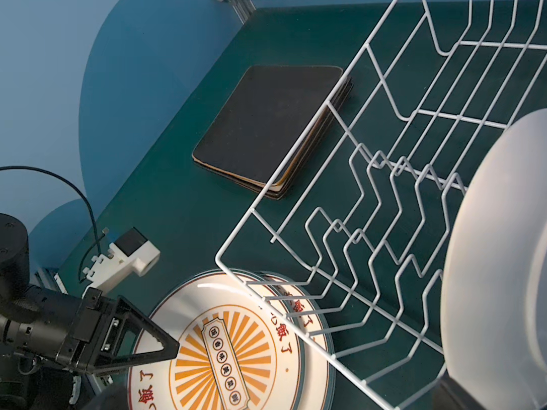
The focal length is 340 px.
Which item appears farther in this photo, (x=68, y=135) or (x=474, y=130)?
(x=68, y=135)

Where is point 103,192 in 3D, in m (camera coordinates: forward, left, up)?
(0.763, 0.383, 0.027)

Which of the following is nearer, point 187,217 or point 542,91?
point 542,91

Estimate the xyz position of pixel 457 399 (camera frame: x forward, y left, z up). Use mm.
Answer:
(82, -44, -44)

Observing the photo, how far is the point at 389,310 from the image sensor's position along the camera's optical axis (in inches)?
13.73

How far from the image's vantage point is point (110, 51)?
688 mm

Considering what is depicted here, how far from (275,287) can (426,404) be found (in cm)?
18.0

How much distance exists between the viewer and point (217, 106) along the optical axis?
0.698 metres

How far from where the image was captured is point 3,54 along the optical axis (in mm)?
580

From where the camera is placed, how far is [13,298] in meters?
0.300

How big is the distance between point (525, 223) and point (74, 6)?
2.491 ft

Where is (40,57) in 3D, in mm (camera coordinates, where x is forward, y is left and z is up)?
(616, 427, 252)

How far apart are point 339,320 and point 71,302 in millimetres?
275

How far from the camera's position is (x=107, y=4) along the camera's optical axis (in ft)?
2.167

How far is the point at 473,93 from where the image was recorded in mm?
406

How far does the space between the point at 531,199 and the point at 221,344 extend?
1.081 ft

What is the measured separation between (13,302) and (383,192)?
1.285 feet

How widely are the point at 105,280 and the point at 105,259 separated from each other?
0.024 metres

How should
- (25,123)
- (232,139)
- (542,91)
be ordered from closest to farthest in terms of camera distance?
1. (542,91)
2. (232,139)
3. (25,123)

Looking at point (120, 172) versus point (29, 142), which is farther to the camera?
point (120, 172)

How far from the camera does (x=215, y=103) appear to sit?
0.706m

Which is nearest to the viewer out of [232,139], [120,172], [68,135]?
[232,139]

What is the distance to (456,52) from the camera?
45.5 cm
